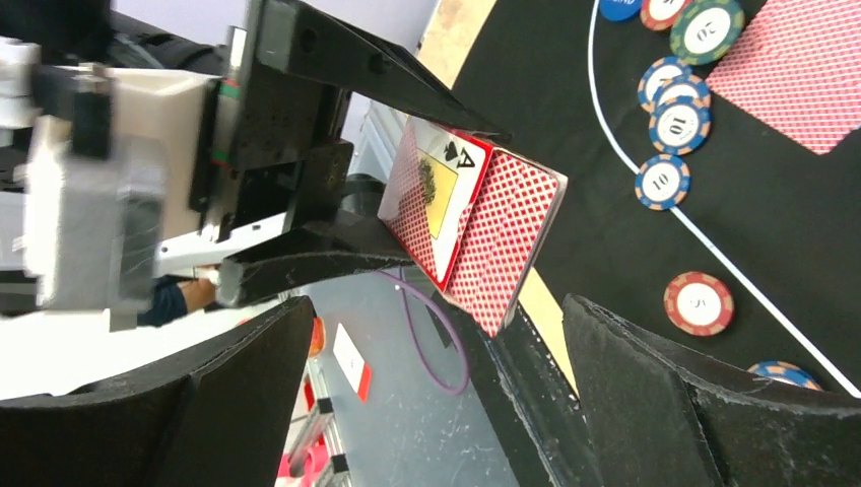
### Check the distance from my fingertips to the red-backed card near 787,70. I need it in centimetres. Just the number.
26.6

